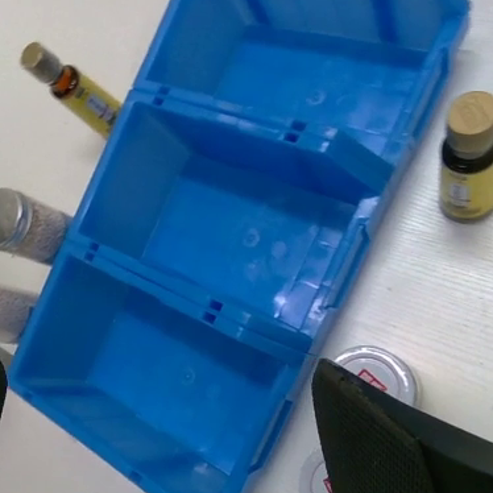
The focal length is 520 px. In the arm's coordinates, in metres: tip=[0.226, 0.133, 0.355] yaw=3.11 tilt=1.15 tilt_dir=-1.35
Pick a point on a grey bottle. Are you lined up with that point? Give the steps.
Grey bottle: at (376, 371)
Where the gripper would land if lowered vertically: (358, 398)
Error right in the image ≈ 0.028 m
Error up in the image ≈ 0.016 m
Image right, in the arm's axes = (cos(yaw), sin(yaw)) = (cos(3.11), sin(3.11)) = (-1.000, 0.032)
Image up, in the arm's axes = (-sin(yaw), cos(yaw)) = (-0.032, -1.000)
Move = error right * image right + error up * image up = 0.028 * (-1.000, 0.032) + 0.016 * (-0.032, -1.000) = (-0.029, -0.015) m
Goal = tip + move = (0.226, 0.133) + (-0.029, -0.015) = (0.197, 0.118) m
Distance to move = sqrt((-0.029)^2 + (-0.015)^2) = 0.033 m
Lined up (within 0.02 m)? 0.033 >= 0.02, so no
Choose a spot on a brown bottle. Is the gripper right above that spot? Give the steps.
Brown bottle: at (469, 158)
Where the gripper would land if lowered vertically: (358, 398)
Error right in the image ≈ 0.096 m
Error up in the image ≈ 0.146 m
Image right, in the arm's axes = (cos(yaw), sin(yaw)) = (cos(3.11), sin(3.11)) = (-1.000, 0.032)
Image up, in the arm's axes = (-sin(yaw), cos(yaw)) = (-0.032, -1.000)
Move = error right * image right + error up * image up = 0.096 * (-1.000, 0.032) + 0.146 * (-0.032, -1.000) = (-0.101, -0.143) m
Goal = tip + move = (0.226, 0.133) + (-0.101, -0.143) = (0.125, -0.010) m
Distance to move = sqrt((-0.101)^2 + (-0.143)^2) = 0.175 m
Lined up (within 0.02 m)? 0.175 >= 0.02, so no
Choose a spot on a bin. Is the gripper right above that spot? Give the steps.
Bin: at (154, 356)
Where the gripper would land if lowered vertically: (358, 398)
Error right in the image ≈ -0.203 m
Error up in the image ≈ 0.044 m
Image right, in the arm's axes = (cos(yaw), sin(yaw)) = (cos(3.11), sin(3.11)) = (-1.000, 0.032)
Image up, in the arm's axes = (-sin(yaw), cos(yaw)) = (-0.032, -1.000)
Move = error right * image right + error up * image up = -0.203 * (-1.000, 0.032) + 0.044 * (-0.032, -1.000) = (0.202, -0.050) m
Goal = tip + move = (0.226, 0.133) + (0.202, -0.050) = (0.428, 0.083) m
Distance to move = sqrt(0.202^2 + (-0.050)^2) = 0.208 m
Lined up (within 0.02 m)? 0.208 >= 0.02, so no
